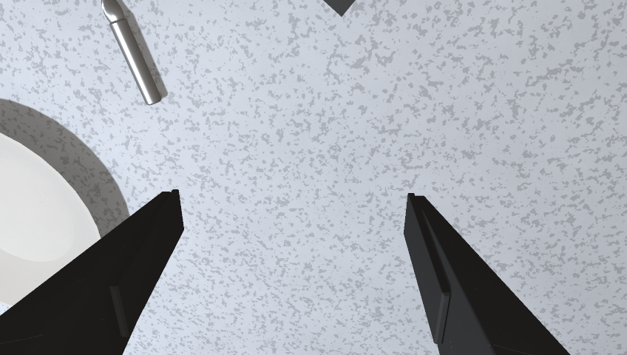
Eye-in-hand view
How big is the gap between the gripper tips and the drill bit? Use millimetres. Digits only. 194
Ignoring left-right and up-down, how far ahead of the fingers along the tool axis is the plate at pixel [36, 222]? Use millimetres. Digits only. 192
vertical offset, wrist-cam image, gripper line to the plate
Use millimetres. Digits only. Positive means down. 124
How much lateral travel brings the tool tip in line with the plate? Use millimetres. Digits only. Positive means right. -215
Where's pixel [126, 208] relative to the claw, left or right? left
